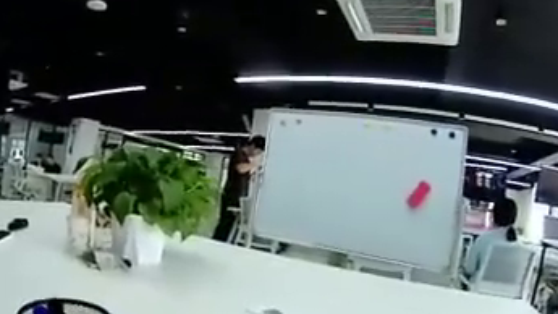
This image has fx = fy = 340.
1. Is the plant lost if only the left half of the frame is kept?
No.
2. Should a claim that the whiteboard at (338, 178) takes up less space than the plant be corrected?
Yes.
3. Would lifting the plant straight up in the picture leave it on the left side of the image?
Yes.
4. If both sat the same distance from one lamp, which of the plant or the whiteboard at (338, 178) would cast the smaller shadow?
The plant.
